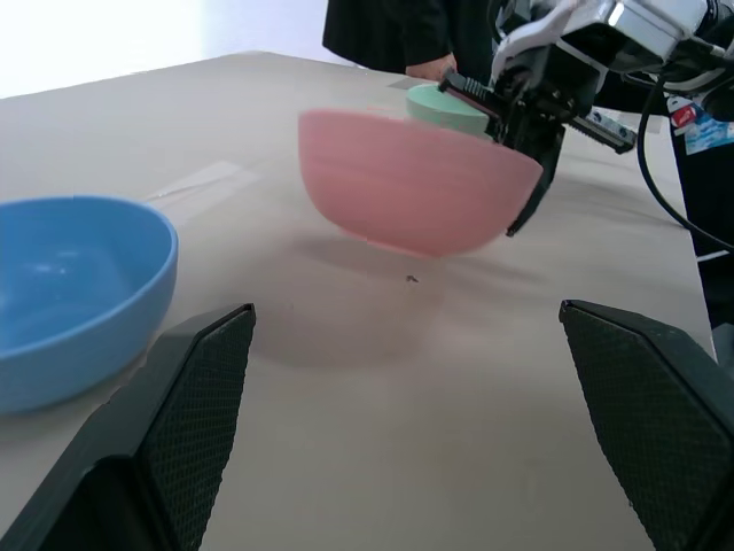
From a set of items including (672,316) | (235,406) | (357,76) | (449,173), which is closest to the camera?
(235,406)

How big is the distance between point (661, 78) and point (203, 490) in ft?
1.32

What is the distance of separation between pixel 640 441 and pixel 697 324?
28.3 cm

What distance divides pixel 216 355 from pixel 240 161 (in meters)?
0.41

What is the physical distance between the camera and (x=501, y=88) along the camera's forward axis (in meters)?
0.28

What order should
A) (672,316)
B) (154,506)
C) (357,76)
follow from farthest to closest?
(357,76) → (672,316) → (154,506)

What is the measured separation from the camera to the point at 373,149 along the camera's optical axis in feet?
0.73

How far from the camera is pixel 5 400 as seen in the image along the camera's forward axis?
0.17 m

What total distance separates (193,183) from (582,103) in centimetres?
32.3

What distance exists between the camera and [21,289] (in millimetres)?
250

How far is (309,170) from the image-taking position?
0.25 metres

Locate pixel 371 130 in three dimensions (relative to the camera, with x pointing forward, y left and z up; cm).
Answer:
(21.8, -0.2, 7.1)

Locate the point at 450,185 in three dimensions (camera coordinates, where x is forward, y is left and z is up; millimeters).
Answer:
(225, -41, 46)

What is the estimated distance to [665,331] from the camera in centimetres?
7.6

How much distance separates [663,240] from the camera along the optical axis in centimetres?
38.4

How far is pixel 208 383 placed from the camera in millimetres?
75

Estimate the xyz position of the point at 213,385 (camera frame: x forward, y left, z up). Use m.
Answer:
(0.077, 0.026, -0.019)

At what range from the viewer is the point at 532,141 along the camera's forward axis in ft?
0.88

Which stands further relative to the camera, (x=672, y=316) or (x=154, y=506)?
(x=672, y=316)

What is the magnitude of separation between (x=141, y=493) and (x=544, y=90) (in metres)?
0.26

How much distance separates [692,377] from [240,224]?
33.2cm

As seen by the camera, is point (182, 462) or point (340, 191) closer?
point (182, 462)

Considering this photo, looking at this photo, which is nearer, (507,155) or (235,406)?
(235,406)
